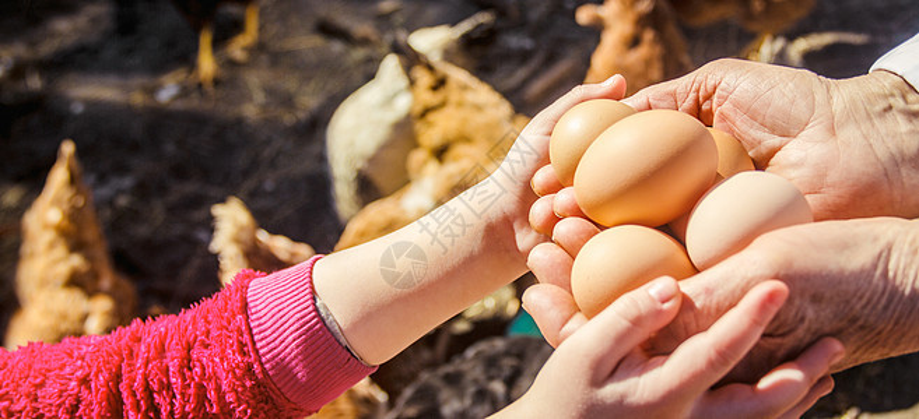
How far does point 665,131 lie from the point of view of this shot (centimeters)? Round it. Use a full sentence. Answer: Point 665,131 has a depth from the camera of 31 cm.
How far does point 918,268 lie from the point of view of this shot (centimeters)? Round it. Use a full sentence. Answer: Point 918,268 has a depth from the camera of 28 cm.
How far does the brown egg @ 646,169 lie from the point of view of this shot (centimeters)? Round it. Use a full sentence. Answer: The brown egg @ 646,169 has a depth from the camera of 31 cm.
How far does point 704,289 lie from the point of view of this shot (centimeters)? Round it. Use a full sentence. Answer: Point 704,289 has a depth from the camera of 28 cm.
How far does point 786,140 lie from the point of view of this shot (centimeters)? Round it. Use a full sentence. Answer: Point 786,140 has a depth from the camera of 34 cm.
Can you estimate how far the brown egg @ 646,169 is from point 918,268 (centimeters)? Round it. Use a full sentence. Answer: Measured point to point, point 918,268 and the brown egg @ 646,169 are 10 cm apart.
